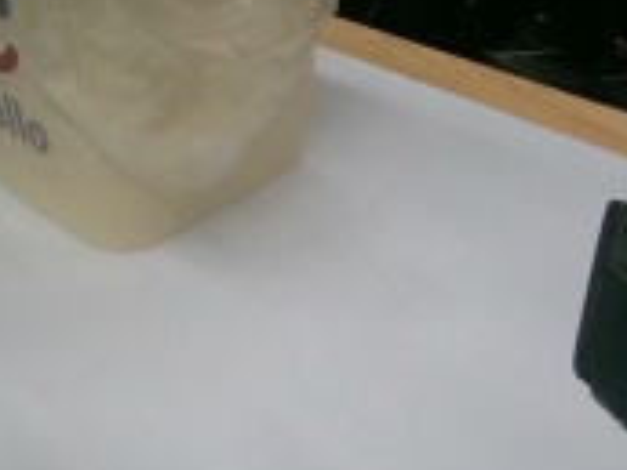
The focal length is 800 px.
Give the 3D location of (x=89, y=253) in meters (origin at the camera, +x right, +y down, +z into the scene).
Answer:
(-0.101, 0.008, 0.348)

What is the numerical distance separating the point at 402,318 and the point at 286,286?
5.0 cm

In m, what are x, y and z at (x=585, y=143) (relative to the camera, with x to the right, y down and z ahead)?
(0.147, -0.051, 0.467)

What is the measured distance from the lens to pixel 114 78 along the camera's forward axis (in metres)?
0.296

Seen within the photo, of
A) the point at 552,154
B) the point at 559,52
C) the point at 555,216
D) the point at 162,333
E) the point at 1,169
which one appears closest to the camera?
the point at 162,333

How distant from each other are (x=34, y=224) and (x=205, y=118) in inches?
3.99

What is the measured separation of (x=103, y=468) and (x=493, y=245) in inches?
8.13

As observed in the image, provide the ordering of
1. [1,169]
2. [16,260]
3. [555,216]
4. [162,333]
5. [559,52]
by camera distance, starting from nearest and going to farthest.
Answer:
[162,333] < [16,260] < [1,169] < [555,216] < [559,52]

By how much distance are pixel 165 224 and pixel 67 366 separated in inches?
3.38

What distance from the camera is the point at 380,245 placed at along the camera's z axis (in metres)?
0.373

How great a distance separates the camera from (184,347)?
1.008 feet

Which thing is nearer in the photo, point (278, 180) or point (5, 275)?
point (5, 275)

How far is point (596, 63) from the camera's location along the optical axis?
1886mm

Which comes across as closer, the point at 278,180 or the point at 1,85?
the point at 1,85

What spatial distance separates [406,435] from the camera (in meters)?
0.287

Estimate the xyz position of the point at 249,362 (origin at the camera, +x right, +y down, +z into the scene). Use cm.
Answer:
(-2.5, 4.9, 30.5)

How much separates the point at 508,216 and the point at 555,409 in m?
0.122

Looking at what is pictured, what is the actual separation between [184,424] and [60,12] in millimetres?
157

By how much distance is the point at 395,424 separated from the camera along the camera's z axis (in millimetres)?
290

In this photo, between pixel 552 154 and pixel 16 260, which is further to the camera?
pixel 552 154

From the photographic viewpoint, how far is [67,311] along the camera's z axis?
1.037 ft

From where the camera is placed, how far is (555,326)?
34.1 centimetres

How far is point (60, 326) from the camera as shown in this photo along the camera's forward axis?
1.015 feet
